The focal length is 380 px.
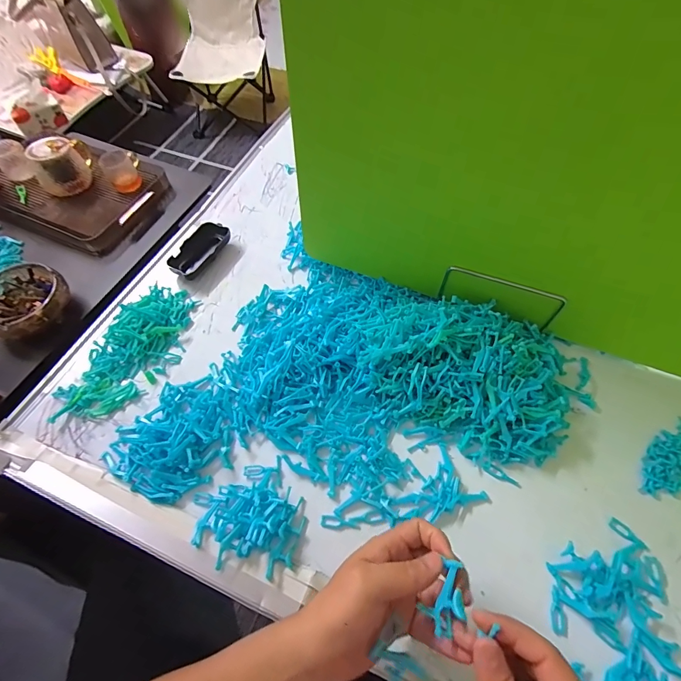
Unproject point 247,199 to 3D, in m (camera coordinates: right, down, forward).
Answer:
(-0.167, -0.254, 0.687)

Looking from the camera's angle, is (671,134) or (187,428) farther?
(671,134)

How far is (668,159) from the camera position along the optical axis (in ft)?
1.606

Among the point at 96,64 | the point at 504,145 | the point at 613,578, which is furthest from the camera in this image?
the point at 96,64

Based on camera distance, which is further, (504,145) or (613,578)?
(504,145)

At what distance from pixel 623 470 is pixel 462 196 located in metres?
0.411

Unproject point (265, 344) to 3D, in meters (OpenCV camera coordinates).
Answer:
(-0.101, 0.006, 0.515)

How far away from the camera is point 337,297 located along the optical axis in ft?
1.794

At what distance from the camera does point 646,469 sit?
1.422ft

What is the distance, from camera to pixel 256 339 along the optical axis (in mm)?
527

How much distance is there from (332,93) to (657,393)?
54.2cm

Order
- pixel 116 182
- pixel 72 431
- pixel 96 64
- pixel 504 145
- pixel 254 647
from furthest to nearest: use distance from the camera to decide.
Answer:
pixel 96 64 → pixel 116 182 → pixel 504 145 → pixel 72 431 → pixel 254 647

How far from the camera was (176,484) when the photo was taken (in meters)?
0.424

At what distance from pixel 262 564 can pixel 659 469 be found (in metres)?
0.449

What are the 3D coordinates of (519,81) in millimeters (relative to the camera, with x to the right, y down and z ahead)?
(244, -353, 521)

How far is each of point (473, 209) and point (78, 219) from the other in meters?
0.789

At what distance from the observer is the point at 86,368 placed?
1.710ft

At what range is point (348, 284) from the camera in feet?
1.876

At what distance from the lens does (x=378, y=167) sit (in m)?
0.515

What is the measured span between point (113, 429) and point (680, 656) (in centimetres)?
63.2

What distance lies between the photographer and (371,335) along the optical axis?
0.473 m

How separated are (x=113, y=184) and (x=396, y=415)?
2.519ft

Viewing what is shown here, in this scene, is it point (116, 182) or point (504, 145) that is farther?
point (116, 182)
